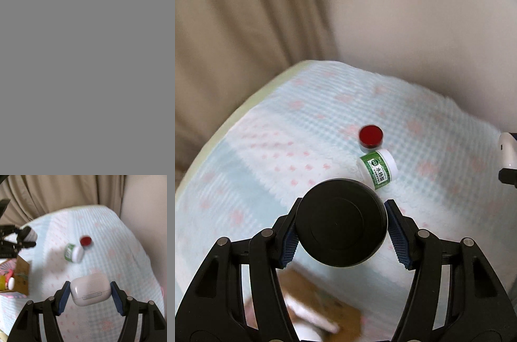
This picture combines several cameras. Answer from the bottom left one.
[INFO] distance between the green jar at [74, 253] and the white earbud case at [90, 292]: 7.4 inches.
[INFO] distance between the open cardboard box at [23, 278] and the spot at pixel [96, 298]: 12.8 inches.
[INFO] distance between the spot at pixel [139, 215] and the checked bedspread at [115, 258]: 17.0 inches.
[INFO] distance between the spot at pixel [54, 252] and the spot at pixel [146, 252]: 22.4 inches.
[INFO] distance between the spot at pixel [29, 299] and the spot at pixel [140, 280]: 18.3 inches.
